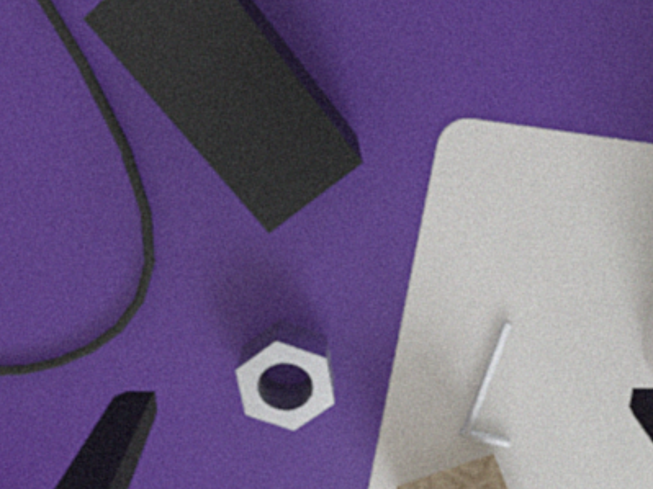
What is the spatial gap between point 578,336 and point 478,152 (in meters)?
0.08

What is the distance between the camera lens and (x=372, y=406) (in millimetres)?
247

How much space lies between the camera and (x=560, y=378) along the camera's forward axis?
0.791 feet

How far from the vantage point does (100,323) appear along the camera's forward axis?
23.4 cm

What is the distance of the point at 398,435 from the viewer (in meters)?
0.25

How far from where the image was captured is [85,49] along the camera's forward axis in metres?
0.20

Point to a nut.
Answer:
[279, 394]

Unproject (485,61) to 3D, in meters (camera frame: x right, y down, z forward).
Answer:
(0.051, -0.059, 0.200)

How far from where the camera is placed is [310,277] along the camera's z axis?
0.745 feet

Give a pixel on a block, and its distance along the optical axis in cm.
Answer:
(226, 80), 16.5 cm

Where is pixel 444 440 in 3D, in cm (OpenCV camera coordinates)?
(4.7, 7.8, 25.2)

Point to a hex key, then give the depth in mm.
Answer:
(481, 393), 239 mm

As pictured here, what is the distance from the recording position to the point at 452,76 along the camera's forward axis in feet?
0.66

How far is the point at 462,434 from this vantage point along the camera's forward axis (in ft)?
0.81

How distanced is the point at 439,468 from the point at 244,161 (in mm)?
157

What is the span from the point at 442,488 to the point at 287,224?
12.2 cm
